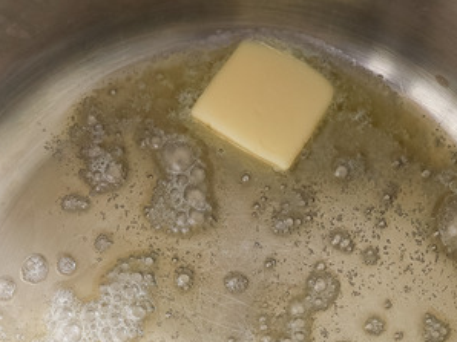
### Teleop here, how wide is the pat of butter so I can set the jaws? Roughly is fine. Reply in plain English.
Maybe 0.03 m.

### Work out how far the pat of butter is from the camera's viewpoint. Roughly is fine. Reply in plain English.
The camera is 0.36 m from the pat of butter.

